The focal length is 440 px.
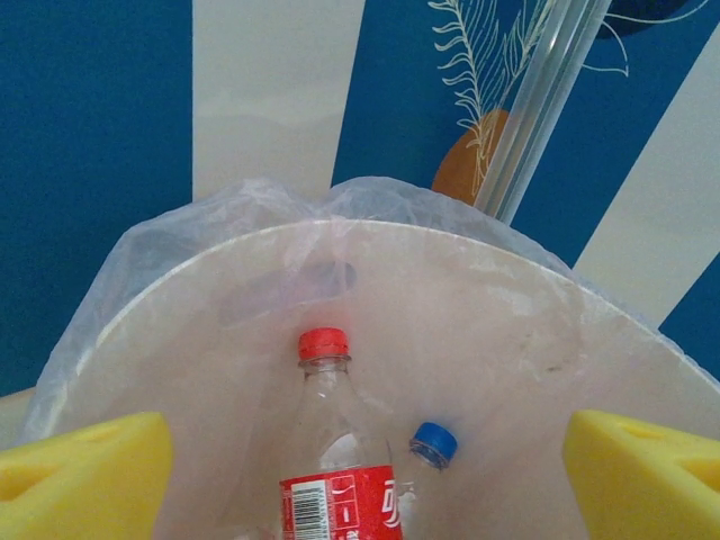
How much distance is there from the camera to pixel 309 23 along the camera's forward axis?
29.2 cm

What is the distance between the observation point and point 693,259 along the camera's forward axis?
1.456 ft

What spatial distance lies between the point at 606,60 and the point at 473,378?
1.248 ft

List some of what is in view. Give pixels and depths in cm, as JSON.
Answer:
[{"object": "blue-capped bottle", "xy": [431, 441], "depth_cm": 31.5}]

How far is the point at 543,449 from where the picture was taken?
27.6 centimetres

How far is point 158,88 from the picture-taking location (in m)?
0.254

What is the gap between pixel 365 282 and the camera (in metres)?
0.271

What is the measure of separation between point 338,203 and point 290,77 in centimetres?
11.6

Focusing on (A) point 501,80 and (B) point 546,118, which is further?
(B) point 546,118

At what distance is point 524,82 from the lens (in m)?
0.494

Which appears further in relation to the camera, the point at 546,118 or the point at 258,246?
the point at 546,118

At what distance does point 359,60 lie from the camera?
33.4 cm

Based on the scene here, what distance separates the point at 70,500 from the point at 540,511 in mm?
296

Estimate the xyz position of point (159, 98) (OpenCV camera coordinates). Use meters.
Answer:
(-0.118, -0.100, 0.258)

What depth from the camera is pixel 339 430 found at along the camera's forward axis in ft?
0.788

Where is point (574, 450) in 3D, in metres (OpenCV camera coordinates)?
(0.045, 0.038, 0.092)

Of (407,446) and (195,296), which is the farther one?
(407,446)

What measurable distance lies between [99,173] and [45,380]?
176 mm
